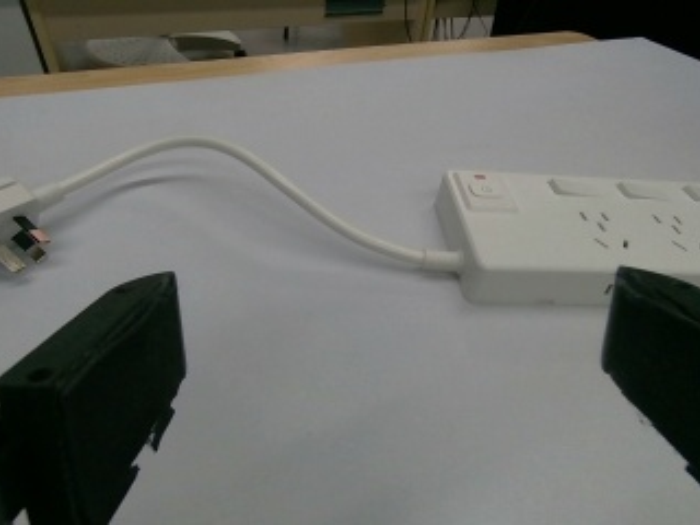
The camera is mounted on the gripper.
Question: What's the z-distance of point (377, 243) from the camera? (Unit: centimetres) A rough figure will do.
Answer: Estimated at 24 cm.

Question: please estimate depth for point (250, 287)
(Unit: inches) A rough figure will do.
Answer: Approximately 9 in.

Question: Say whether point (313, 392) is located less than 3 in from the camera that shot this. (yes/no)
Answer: no

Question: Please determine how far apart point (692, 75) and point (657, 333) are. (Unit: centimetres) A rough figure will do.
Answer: Close to 61 cm.

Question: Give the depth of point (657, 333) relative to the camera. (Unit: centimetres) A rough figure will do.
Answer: Estimated at 8 cm.

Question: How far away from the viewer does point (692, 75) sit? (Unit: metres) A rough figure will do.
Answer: 0.54 m or so.

